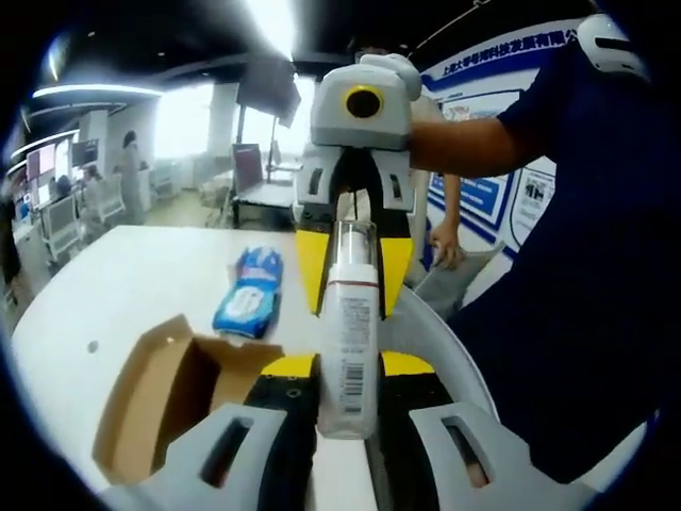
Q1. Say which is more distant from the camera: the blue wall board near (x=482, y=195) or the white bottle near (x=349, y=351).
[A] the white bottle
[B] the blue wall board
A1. [B] the blue wall board

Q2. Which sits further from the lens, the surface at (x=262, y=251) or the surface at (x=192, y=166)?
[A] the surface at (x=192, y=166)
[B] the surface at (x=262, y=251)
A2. [A] the surface at (x=192, y=166)

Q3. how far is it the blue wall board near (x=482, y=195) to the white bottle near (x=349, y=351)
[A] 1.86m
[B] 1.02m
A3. [A] 1.86m

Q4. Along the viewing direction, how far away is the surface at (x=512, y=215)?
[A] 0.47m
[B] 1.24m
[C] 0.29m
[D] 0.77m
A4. [B] 1.24m

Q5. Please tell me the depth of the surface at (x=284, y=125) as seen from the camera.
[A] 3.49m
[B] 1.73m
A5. [B] 1.73m

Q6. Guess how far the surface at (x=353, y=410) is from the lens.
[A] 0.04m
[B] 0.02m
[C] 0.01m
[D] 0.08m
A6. [D] 0.08m

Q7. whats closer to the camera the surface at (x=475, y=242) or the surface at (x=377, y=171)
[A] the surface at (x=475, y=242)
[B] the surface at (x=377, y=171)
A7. [B] the surface at (x=377, y=171)

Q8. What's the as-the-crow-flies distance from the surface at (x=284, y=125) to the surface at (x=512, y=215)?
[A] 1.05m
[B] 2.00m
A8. [B] 2.00m

